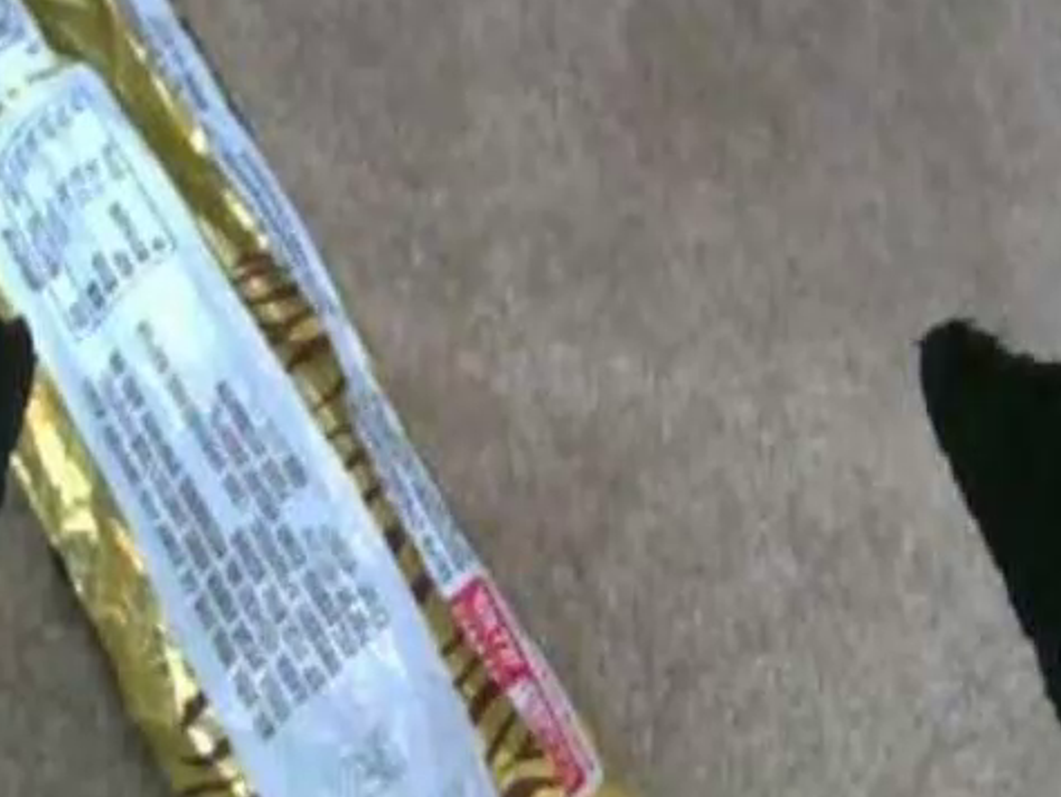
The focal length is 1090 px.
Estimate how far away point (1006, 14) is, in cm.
35.1
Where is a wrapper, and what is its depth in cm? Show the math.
Location: (213, 448)
Endpoints: (40, 523), (363, 343)
Apparent size = √((363 − 40)² + (523 − 343)²) = 370 px
Actual size ≈ 6.5 cm
Distance from the camera = focal length × actual size ÷ apparent size = 1090 × 6.5 ÷ 370 = 19.1 cm
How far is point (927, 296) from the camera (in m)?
0.283
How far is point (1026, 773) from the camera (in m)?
0.231
